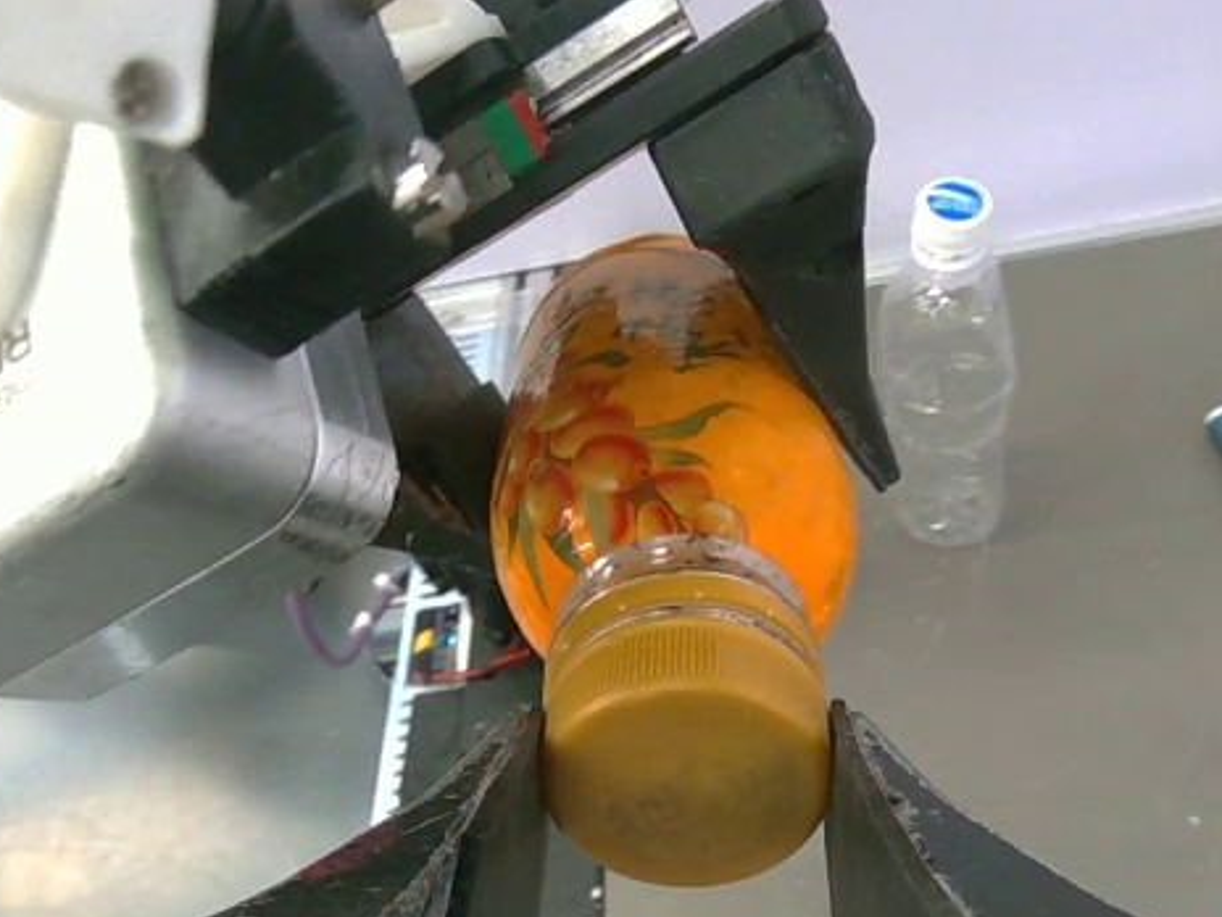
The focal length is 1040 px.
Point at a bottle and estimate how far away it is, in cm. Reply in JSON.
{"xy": [675, 525], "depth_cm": 15.0}
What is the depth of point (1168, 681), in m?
0.520
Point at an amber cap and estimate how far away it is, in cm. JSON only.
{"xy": [686, 715], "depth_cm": 12.9}
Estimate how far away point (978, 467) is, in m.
0.536
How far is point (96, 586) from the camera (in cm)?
6.9
